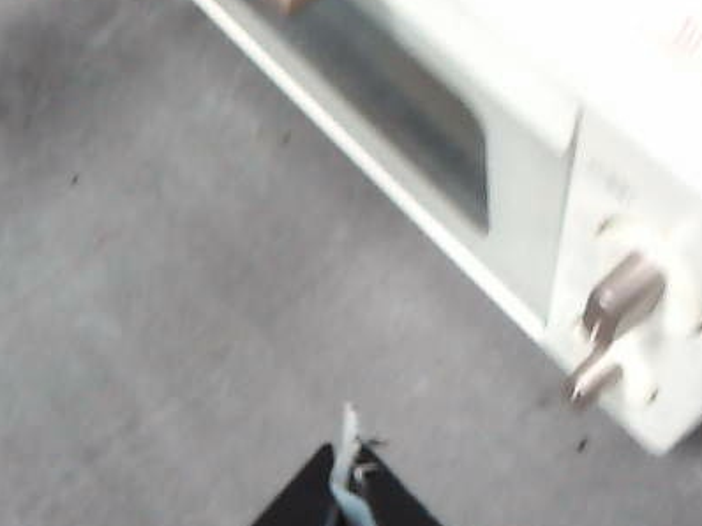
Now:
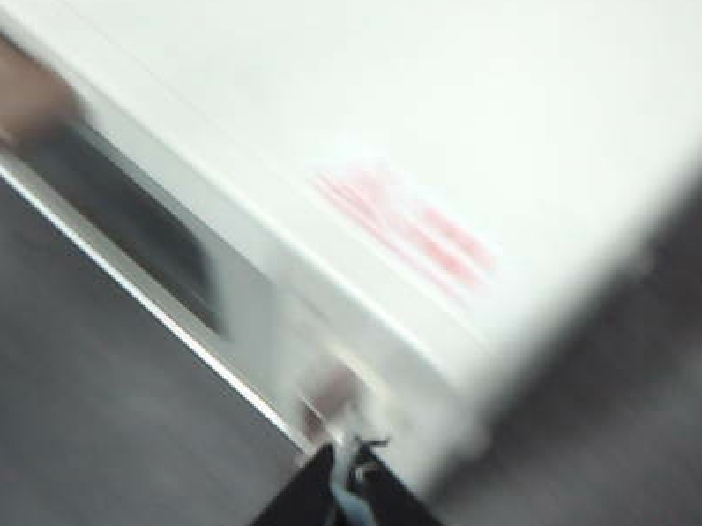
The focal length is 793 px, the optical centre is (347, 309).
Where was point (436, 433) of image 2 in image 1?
out of view
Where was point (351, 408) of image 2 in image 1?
[644, 303]
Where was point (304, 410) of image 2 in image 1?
[590, 300]
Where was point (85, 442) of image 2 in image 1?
[335, 335]
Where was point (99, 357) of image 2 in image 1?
[350, 253]
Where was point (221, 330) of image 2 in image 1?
[483, 224]
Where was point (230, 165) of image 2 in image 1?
[527, 14]
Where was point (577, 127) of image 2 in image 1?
out of view
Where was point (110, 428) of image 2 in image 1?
[359, 323]
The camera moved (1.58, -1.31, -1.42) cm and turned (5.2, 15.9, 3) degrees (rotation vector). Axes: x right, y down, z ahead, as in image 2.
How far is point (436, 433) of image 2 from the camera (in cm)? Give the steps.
In image 1: out of view, so can't triangulate
Depth by eye ≈ 20.4 cm
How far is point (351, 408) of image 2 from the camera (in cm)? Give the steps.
In image 1: (644, 303)
Lens distortion: small
Corrected for the turn = (644, 303) rotated by (-5.2, -15.9, -3) degrees = (413, 365)
Disparity in x = 413 - 351 = 62 px
Pixels from centre = 413 - 347 = 66 px
Depth = (focal length · move right - pixels from centre · move ahead) / disparity = (793 · 1.58 - 66 · (-1.42)) / 62 = (1252.94 - (-93.72)) / 62 = 1346.66 / 62 = 21.7 cm
